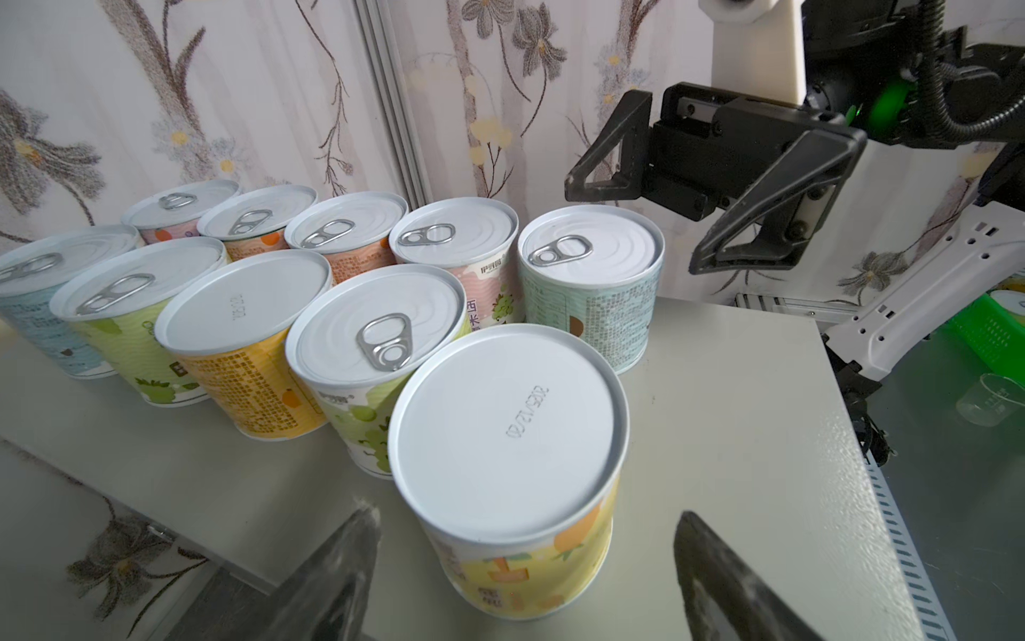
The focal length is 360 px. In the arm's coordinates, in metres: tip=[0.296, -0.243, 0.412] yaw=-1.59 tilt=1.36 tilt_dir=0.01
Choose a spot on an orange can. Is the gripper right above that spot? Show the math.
Orange can: at (226, 323)
Spot straight below the gripper: (521, 523)
Error right in the image ~ -0.132 m
Error up in the image ~ 0.080 m
Image right, in the arm's axes = (cos(yaw), sin(yaw)) = (cos(-1.59), sin(-1.59)) = (-0.019, -1.000)
Image up, in the arm's axes = (-sin(yaw), cos(yaw)) = (1.000, -0.019)
Move = error right * image right + error up * image up = -0.132 * (-0.019, -1.000) + 0.080 * (1.000, -0.019) = (0.083, 0.130) m
Goal = tip + move = (0.296, -0.243) + (0.083, 0.130) = (0.379, -0.113) m
Length of the move = sqrt(0.083**2 + 0.130**2) = 0.154 m
Lined up (within 0.02 m)? 0.154 >= 0.02, so no
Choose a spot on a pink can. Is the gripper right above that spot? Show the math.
Pink can: at (457, 234)
Spot straight below the gripper: (521, 523)
Error right in the image ~ -0.037 m
Error up in the image ~ 0.146 m
Image right, in the arm's axes = (cos(yaw), sin(yaw)) = (cos(-1.59), sin(-1.59)) = (-0.019, -1.000)
Image up, in the arm's axes = (-sin(yaw), cos(yaw)) = (1.000, -0.019)
Move = error right * image right + error up * image up = -0.037 * (-0.019, -1.000) + 0.146 * (1.000, -0.019) = (0.147, 0.034) m
Goal = tip + move = (0.296, -0.243) + (0.147, 0.034) = (0.443, -0.209) m
Length of the move = sqrt(0.147**2 + 0.034**2) = 0.151 m
Lined up (within 0.02 m)? 0.151 >= 0.02, so no
